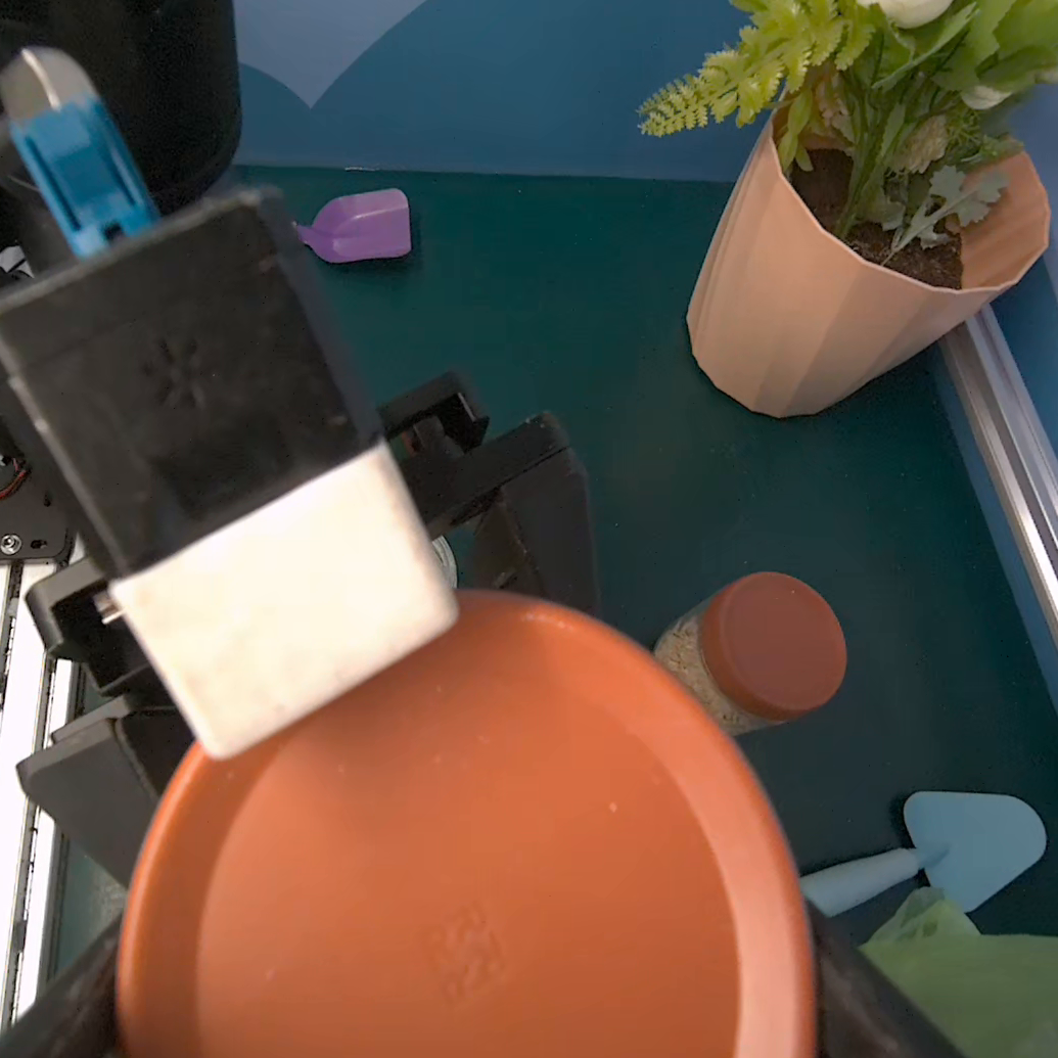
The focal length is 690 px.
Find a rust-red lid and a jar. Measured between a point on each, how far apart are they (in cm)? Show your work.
Rust-red lid: at (471, 991), depth ≈ 7.4 cm
Jar: at (757, 654), depth ≈ 40.9 cm
Gap across the image ≈ 18.5 cm
Depth gap = 40.9 - 7.4 = 33.5 cm
Straight-line distance = √(gap across the image² + depth gap²) = √(18.5² + 33.5²) = 38.3 cm
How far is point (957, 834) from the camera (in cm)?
49.4
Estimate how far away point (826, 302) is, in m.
0.46
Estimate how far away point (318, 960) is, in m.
0.08
